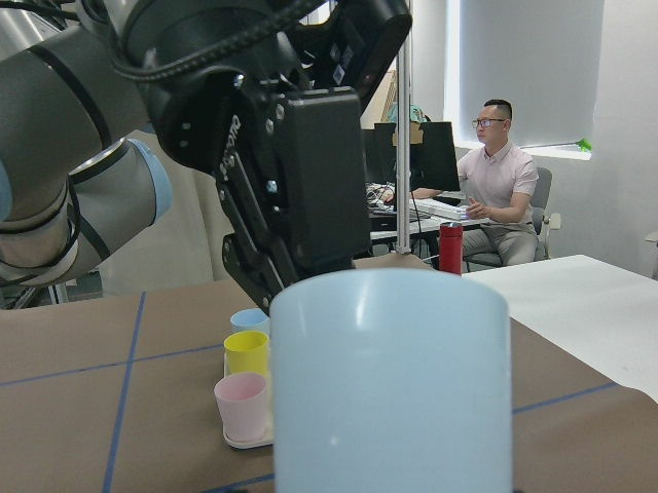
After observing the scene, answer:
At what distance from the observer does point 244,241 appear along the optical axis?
0.24m

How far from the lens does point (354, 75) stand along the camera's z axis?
249mm

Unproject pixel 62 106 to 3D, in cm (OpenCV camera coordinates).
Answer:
(-16.9, -8.8, 29.9)

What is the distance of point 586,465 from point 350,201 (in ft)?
2.05

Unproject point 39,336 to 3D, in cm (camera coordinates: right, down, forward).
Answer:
(-66.3, 20.9, 108.2)

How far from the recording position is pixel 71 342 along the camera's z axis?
1046 millimetres

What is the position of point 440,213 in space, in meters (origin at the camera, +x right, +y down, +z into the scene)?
(0.539, -0.156, 2.324)

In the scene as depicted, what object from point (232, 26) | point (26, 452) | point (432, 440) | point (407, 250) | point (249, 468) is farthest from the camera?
point (407, 250)

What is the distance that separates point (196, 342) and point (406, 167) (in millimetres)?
774

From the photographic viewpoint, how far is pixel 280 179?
19.7cm

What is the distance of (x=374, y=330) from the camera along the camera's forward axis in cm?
14.4

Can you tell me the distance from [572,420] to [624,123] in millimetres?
2663

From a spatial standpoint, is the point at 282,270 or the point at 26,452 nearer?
the point at 282,270

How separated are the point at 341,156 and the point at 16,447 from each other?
2.614 ft

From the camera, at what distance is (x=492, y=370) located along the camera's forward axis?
0.501 ft

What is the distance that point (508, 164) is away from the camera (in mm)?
2675

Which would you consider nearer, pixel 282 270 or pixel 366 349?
pixel 366 349

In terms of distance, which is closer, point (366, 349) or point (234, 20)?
point (366, 349)

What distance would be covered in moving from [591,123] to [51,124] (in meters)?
3.33

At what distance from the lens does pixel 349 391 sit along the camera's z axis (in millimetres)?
142

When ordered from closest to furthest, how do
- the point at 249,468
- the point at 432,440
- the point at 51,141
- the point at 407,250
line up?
the point at 432,440 < the point at 51,141 < the point at 249,468 < the point at 407,250

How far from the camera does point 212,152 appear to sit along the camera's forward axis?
0.24m

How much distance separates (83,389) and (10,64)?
0.73m
